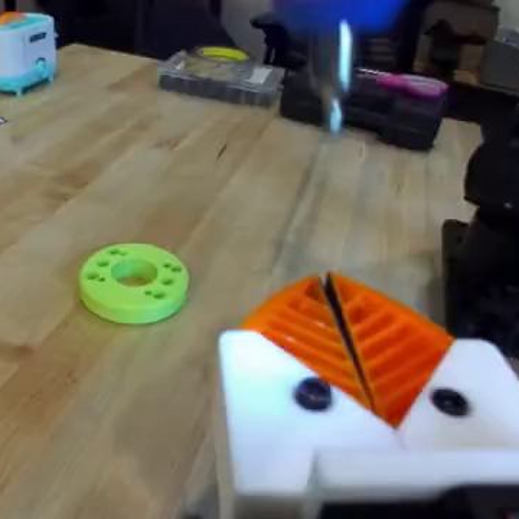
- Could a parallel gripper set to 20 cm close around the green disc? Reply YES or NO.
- YES
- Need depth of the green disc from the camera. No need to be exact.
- ~45 cm
